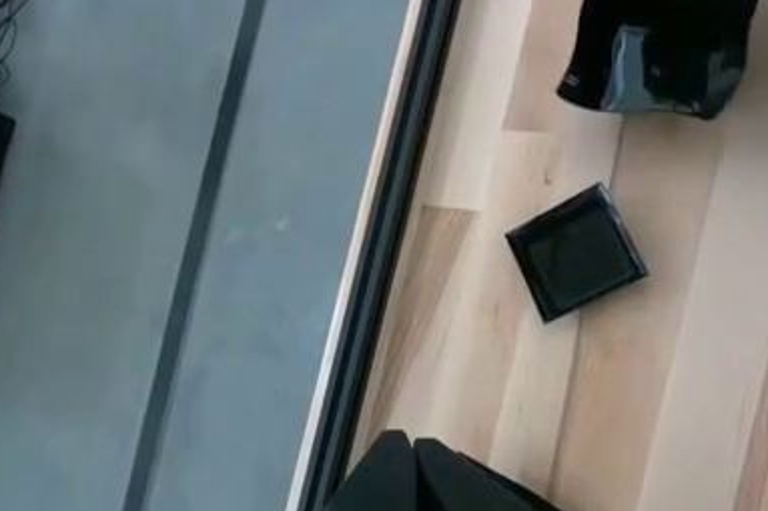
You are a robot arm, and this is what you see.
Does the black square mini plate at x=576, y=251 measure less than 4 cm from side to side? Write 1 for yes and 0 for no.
0
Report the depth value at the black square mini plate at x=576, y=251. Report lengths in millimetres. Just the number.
376
